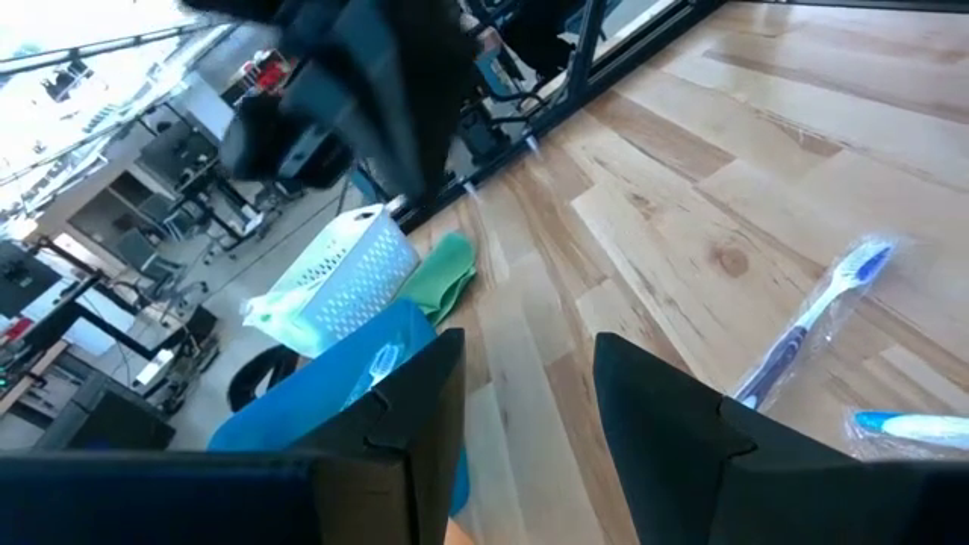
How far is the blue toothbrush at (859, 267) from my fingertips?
approximately 249 mm
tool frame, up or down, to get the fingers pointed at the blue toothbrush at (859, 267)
down
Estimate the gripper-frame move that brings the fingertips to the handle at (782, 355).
right: 147 mm, down: 73 mm, forward: 134 mm
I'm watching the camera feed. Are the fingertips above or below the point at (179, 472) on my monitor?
above
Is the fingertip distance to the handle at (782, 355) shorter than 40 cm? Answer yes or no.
yes
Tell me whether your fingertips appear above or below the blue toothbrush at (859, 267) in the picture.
below
